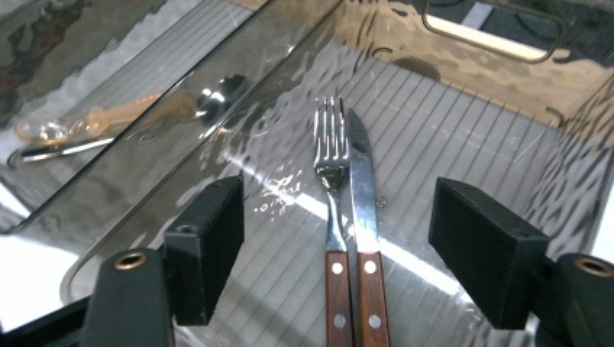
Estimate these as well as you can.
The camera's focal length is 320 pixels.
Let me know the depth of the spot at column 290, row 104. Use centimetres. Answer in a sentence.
The depth of the spot at column 290, row 104 is 24.4 cm.
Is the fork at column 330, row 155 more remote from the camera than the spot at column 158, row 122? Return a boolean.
true
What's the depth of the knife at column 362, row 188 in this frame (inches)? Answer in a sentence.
The range from the camera to the knife at column 362, row 188 is 8.0 in.
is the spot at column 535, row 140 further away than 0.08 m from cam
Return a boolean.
true
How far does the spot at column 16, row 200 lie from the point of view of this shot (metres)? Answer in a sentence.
The depth of the spot at column 16, row 200 is 0.231 m.
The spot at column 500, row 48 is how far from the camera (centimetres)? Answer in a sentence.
Measured from the camera, the spot at column 500, row 48 is 21.3 cm away.
